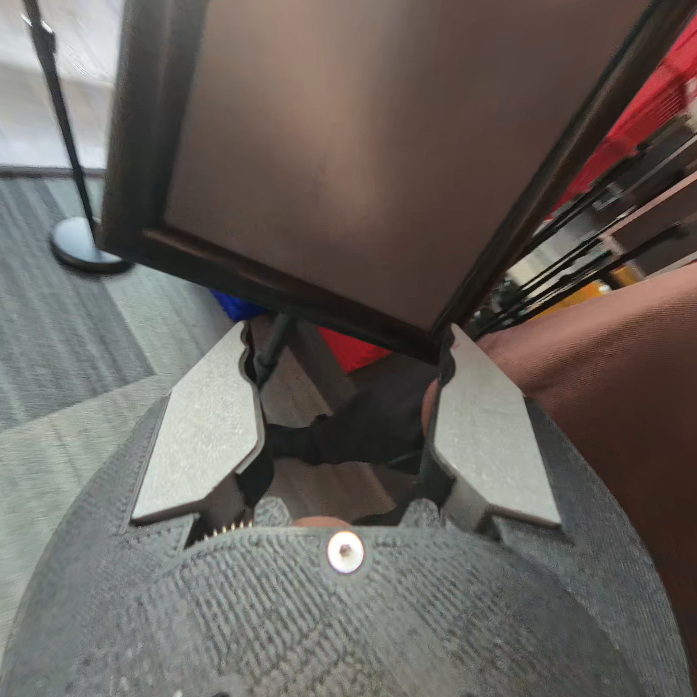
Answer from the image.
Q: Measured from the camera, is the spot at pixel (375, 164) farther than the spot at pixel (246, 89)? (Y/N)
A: Y
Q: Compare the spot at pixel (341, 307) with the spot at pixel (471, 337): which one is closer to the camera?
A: That's the spot at pixel (341, 307).
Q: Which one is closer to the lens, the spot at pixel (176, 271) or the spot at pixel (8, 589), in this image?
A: The closer one is the spot at pixel (176, 271).
